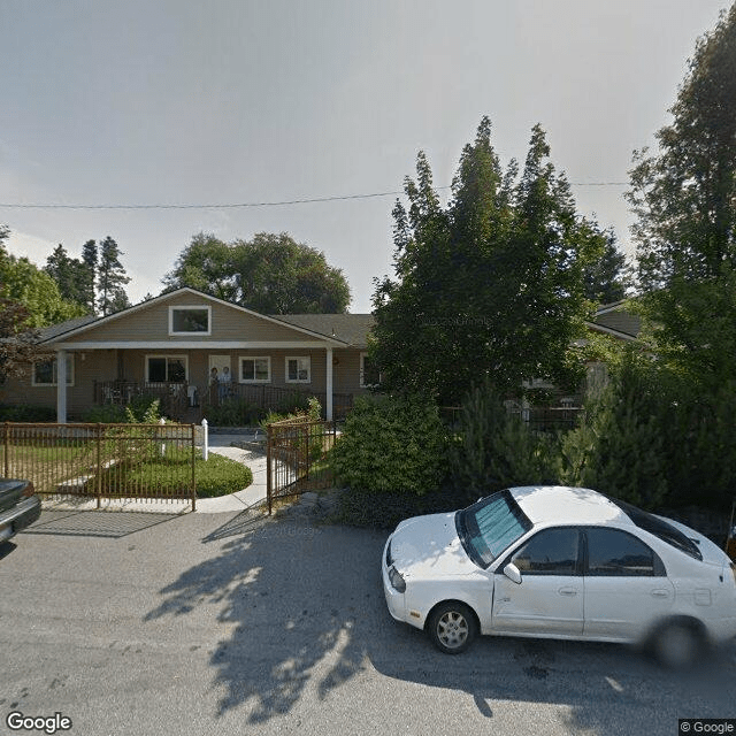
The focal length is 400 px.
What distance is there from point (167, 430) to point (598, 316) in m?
18.9

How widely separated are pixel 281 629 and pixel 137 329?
14819mm

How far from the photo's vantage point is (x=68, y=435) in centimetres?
739

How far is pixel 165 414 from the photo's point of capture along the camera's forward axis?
15227 mm

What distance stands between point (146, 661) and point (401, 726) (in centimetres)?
220

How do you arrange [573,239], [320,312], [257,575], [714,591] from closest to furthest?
[714,591], [257,575], [573,239], [320,312]

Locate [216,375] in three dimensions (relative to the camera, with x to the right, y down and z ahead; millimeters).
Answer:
(-6504, 321, 17234)

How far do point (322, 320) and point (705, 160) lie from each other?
1605cm

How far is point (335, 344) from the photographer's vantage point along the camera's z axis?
15148mm

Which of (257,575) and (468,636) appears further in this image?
(257,575)

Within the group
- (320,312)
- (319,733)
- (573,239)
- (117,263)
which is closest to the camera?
(319,733)

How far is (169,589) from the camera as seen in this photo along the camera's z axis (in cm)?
457

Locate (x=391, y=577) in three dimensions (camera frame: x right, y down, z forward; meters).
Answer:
(0.23, 2.07, 3.94)

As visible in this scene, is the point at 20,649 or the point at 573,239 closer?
the point at 20,649

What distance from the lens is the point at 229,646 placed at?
3625 mm

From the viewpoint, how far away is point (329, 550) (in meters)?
5.58

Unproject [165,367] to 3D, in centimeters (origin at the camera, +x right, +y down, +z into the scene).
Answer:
(-928, -3, 1833)

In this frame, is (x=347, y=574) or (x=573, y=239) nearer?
(x=347, y=574)

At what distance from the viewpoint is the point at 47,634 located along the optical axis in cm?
379

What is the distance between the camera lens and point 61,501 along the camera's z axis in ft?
24.2

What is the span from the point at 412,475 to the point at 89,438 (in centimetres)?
584

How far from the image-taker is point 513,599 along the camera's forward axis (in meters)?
3.57

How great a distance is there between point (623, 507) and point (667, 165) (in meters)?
7.65
